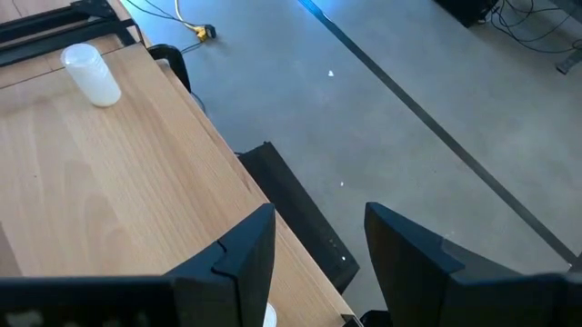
What's the camera's distance to pixel (211, 255) in meters? A rough figure will do. -> 0.07
how far away is pixel (405, 45) from the camera in this shot
[meters] A rough figure will do. -> 2.02
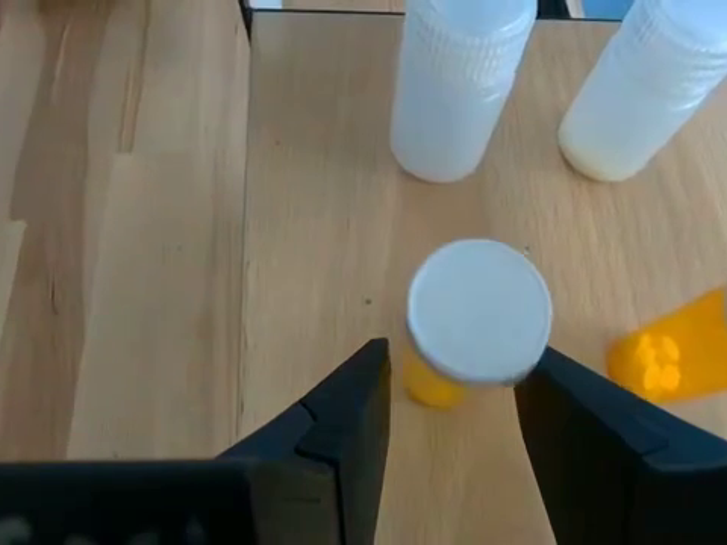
What's the camera's distance to pixel (137, 291) in meters? A rough figure will do. -> 0.30
how far away is pixel (489, 323) from the camera in this shot
[meters] A rough figure will do. -> 0.08
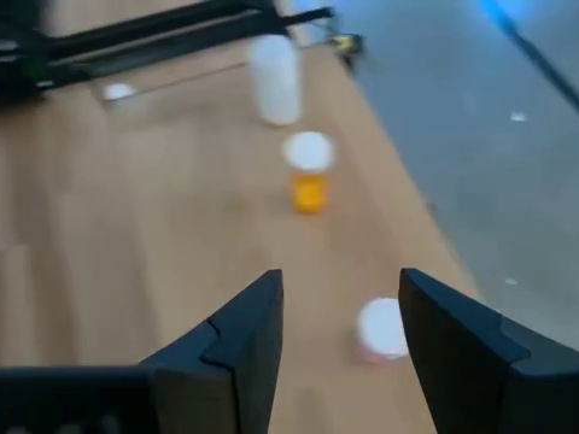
What's the camera's distance to pixel (202, 273) in meters? A rough figure will do. -> 0.26
how far away is pixel (539, 138) from the camera in this shot
[meters] A rough figure will do. -> 1.49
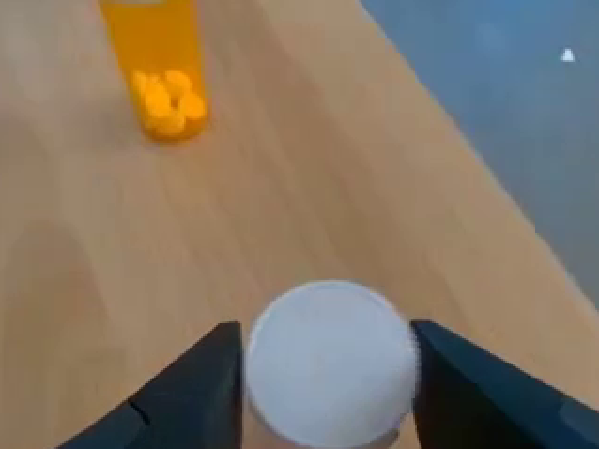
What's the camera's distance to pixel (64, 2) in meters? A rough figure will do. -> 0.20
how far away is pixel (207, 205) from the camera in this shot
[meters] A rough figure will do. -> 0.17
